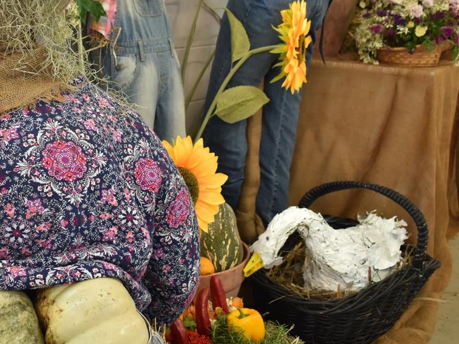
[INFO] the wicker basket located at x=353, y=307 span across (feet): 1.5
[INFO] the white duck sculpture located at x=334, y=247 actual length (feet): 1.3
[INFO] shallower of the flower arrangement located at x=415, y=20 and the white duck sculpture located at x=334, y=247: white duck sculpture
